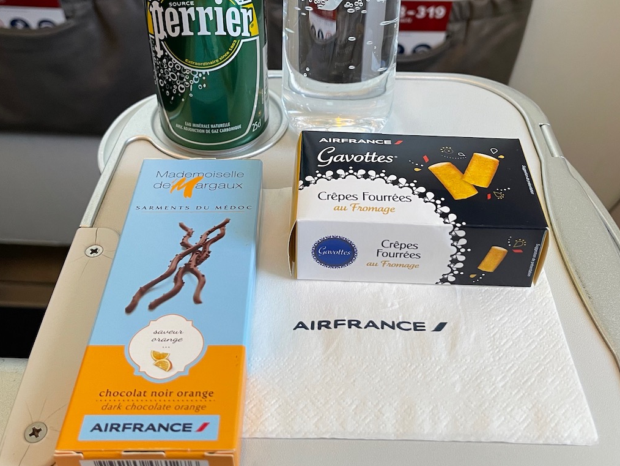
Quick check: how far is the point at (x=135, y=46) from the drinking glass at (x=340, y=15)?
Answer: 9.0 inches.
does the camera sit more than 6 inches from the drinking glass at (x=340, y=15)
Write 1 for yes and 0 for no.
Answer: 1
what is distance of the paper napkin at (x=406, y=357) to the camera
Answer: 11.7 inches.
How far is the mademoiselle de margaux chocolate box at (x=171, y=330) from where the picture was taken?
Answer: 11.3 inches.
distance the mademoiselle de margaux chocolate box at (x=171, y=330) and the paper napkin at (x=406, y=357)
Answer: 3.3 inches.
